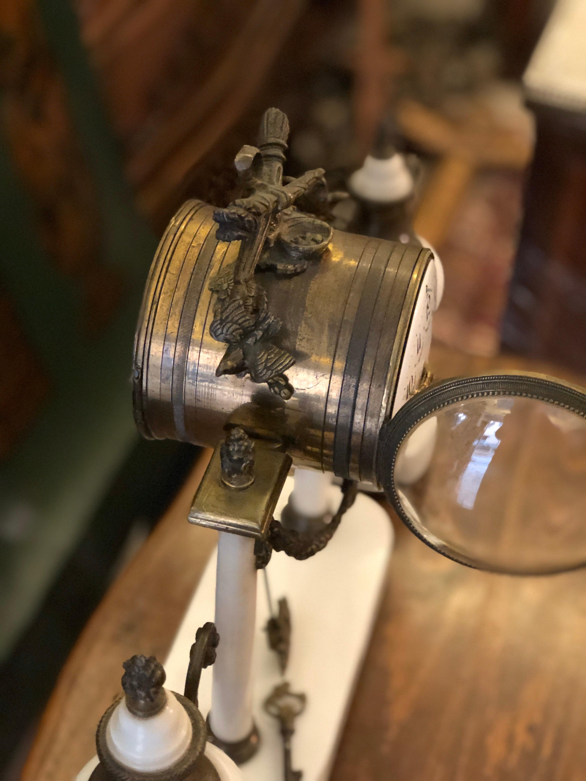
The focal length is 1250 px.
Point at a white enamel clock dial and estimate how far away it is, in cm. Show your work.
Position in the image: (418, 339)
Opposite edges: (393, 414), (434, 261)
Apparent span = √((434 - 393)² + (414 - 261)²) = 158 px
Actual span ≈ 5.4 cm
Distance from the camera = focal length × actual span / apparent span = 1250 × 5.4 / 158 = 42.7 cm
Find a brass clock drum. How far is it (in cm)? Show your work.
Position in the image: (315, 332)
Opposite edges: (137, 339), (427, 348)
Apparent span = √((427 - 137)² + (348 - 339)²) = 290 px
Actual span ≈ 9.7 cm
Distance from the camera = focal length × actual span / apparent span = 1250 × 9.7 / 290 = 41.8 cm
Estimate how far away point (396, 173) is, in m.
0.52
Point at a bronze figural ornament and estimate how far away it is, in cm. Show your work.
Position in the image: (254, 237)
Opposite edges: (252, 378), (280, 111)
Apparent span = √((280 - 252)² + (378 - 111)²) = 268 px
Actual span ≈ 8.7 cm
Distance from the camera = focal length × actual span / apparent span = 1250 × 8.7 / 268 = 40.6 cm
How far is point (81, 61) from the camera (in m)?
0.69
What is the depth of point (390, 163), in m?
0.52
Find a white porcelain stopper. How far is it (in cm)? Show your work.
Position in the image: (382, 180)
Opposite edges: (348, 184), (413, 176)
Apparent span = √((413 - 348)² + (184 - 176)²) = 65 px
Actual span ≈ 2.7 cm
Distance from the camera = focal length × actual span / apparent span = 1250 × 2.7 / 65 = 51.9 cm
